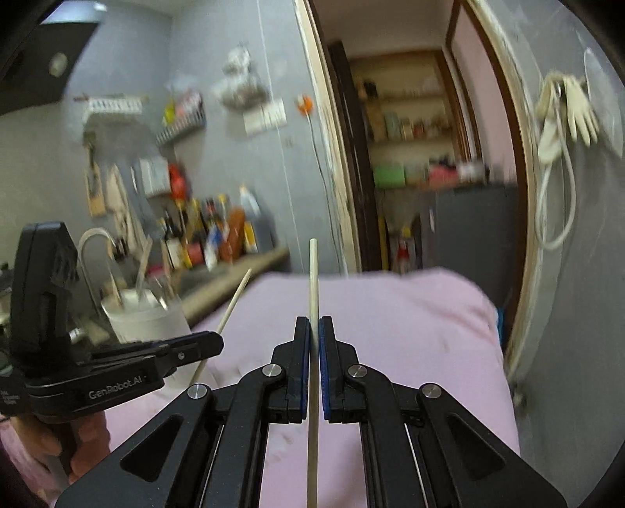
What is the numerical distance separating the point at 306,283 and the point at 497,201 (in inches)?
40.07

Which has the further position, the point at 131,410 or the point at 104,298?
the point at 104,298

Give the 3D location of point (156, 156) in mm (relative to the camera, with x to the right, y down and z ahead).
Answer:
(-708, -481, 869)

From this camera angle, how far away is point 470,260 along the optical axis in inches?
39.28

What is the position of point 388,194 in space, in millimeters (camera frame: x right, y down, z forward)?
(672, -570, 1926)

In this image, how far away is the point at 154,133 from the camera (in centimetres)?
83.7

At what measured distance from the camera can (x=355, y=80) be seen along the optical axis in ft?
5.461

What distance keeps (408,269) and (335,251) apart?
1.039 meters

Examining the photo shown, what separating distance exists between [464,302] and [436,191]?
0.831 m

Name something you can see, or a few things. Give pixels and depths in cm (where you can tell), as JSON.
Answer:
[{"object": "sink tap", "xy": [97, 232]}, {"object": "doorway", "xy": [422, 156], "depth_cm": 171.5}, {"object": "holder", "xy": [144, 317], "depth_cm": 20.1}]

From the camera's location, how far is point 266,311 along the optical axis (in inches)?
17.24

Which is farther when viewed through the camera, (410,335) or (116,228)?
(116,228)

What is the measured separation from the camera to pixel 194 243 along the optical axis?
83.6 centimetres

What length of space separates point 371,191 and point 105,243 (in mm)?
1512

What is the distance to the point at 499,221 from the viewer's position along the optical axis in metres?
0.884

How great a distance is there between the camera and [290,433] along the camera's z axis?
0.191 meters

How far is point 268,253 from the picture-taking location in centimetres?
86.1

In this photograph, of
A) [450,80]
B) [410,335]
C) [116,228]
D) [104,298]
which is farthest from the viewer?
[450,80]
